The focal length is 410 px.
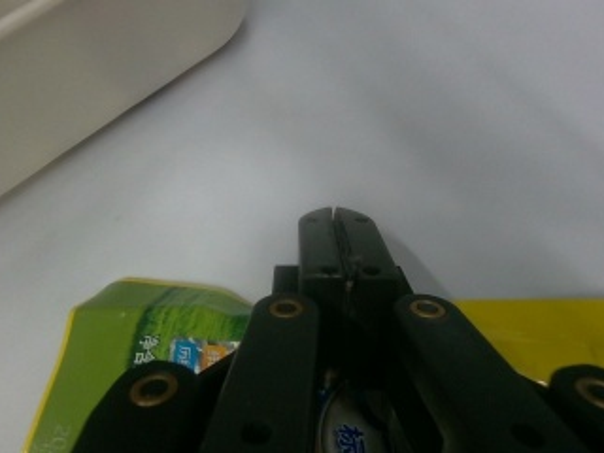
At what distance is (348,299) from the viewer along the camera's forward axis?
77 millimetres

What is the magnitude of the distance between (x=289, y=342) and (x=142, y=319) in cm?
5.1

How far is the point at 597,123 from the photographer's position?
122mm

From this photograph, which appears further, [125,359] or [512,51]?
[512,51]

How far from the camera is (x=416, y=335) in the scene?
6.7 centimetres

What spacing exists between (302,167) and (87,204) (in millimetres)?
67

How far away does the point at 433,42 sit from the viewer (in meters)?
0.136

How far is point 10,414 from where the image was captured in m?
0.103

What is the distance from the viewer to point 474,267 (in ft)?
0.358

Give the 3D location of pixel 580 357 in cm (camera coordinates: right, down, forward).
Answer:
(5.5, 2.6, 8.2)

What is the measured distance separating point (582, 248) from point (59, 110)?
14.5cm

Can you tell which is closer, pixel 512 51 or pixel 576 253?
pixel 576 253

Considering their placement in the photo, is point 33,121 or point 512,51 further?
point 512,51

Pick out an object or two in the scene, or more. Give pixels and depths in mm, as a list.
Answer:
- green packet (138, 348): 96 mm
- yellow packet (572, 331): 84 mm

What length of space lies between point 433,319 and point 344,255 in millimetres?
22

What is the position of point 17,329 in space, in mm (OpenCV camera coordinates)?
(-79, 29, 111)

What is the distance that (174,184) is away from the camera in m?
0.124

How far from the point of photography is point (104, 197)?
0.123 m
